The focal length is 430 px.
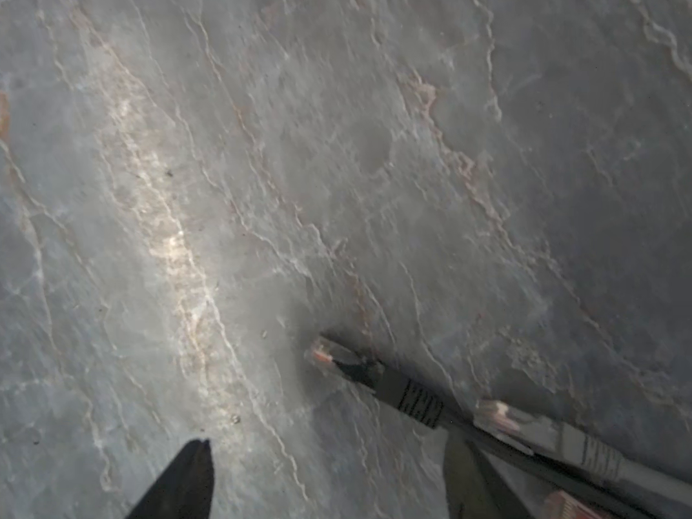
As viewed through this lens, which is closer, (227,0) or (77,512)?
(227,0)

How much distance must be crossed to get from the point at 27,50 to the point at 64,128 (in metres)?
0.025

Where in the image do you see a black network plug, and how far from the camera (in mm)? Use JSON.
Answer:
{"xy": [356, 366], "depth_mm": 130}

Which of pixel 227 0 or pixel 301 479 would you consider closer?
pixel 227 0

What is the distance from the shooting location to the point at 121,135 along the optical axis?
131 millimetres

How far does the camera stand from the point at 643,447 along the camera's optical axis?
150 mm

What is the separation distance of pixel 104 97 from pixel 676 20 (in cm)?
17.5

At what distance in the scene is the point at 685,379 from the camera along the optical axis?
0.479 feet

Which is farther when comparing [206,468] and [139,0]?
[139,0]

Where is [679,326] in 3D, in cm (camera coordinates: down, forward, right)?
(1.9, 14.3, 10.4)

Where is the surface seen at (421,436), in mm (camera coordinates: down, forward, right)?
(52, 148, 24)

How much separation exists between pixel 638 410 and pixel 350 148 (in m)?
0.120

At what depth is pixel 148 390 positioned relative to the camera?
0.472 ft

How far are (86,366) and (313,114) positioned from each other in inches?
4.18

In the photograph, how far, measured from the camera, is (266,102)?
130mm

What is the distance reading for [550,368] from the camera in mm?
145

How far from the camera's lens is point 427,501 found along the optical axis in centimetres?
15.1

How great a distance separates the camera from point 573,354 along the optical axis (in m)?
0.144
